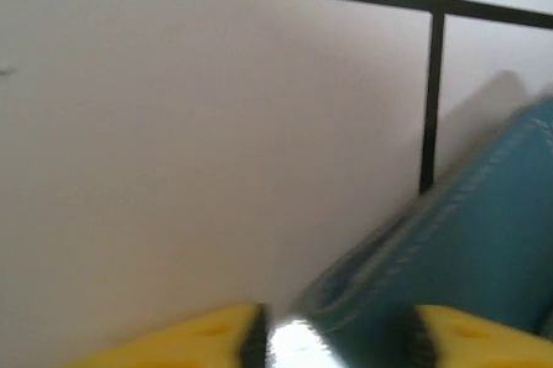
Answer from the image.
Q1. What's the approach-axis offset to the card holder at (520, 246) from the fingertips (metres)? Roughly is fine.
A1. 0.02 metres

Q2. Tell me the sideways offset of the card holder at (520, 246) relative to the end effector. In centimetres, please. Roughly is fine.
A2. right: 4 centimetres

